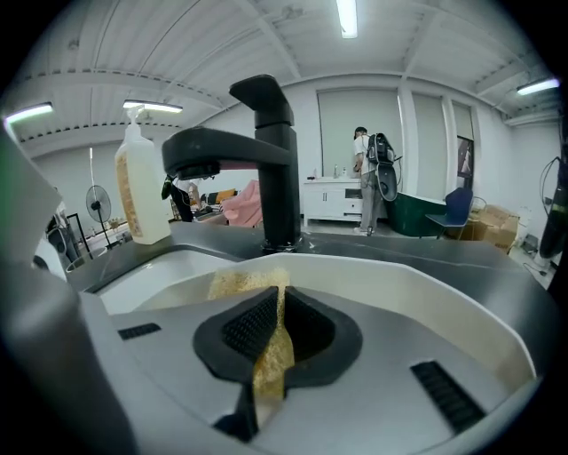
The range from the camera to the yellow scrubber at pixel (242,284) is 12.2 cm.
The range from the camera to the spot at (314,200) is 212.9 cm.
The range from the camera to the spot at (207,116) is 273.3 cm.
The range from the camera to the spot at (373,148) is 134.8 cm.
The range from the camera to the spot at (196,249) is 21.5 cm.
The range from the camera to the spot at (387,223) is 209.5 cm.
